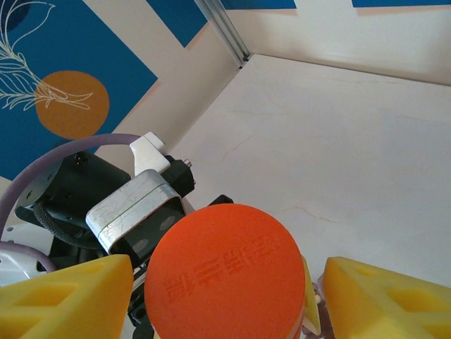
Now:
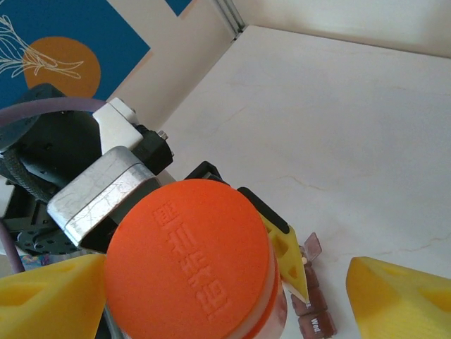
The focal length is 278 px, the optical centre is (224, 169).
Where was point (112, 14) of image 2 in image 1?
[121, 48]
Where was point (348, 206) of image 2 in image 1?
[361, 240]
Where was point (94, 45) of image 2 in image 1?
[104, 77]
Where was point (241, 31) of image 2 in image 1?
[246, 59]
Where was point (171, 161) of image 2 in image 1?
moved
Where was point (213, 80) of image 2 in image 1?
[220, 108]
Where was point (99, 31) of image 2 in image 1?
[109, 64]
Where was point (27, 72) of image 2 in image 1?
[38, 105]
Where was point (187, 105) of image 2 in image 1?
[194, 133]
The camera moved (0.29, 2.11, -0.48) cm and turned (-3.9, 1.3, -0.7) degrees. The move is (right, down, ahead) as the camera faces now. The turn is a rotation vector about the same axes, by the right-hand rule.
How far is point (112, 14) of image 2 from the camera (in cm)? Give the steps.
In image 1: (121, 48)
Lens distortion: small
Without the rotation = (121, 48) rotated by (3.9, -1.3, 0.7) degrees = (112, 22)
Shift in y = 22 - 14 = 8 px, too small to triangulate
Estimated depth ≈ 62.9 cm
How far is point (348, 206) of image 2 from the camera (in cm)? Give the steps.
In image 1: (361, 240)
Lens distortion: small
Without the rotation = (361, 240) rotated by (3.9, -1.3, 0.7) degrees = (351, 221)
Shift in y = 221 - 206 = 15 px
Pixels from centre = 221 - 169 = 52 px
Depth = (focal length × move down - pixels from centre × move ahead) / shift = (278 × 2.11 - 52 × (-0.48)) / 15 = (586.58 - (-24.96)) / 15 = 611.54 / 15 = 40.8 cm
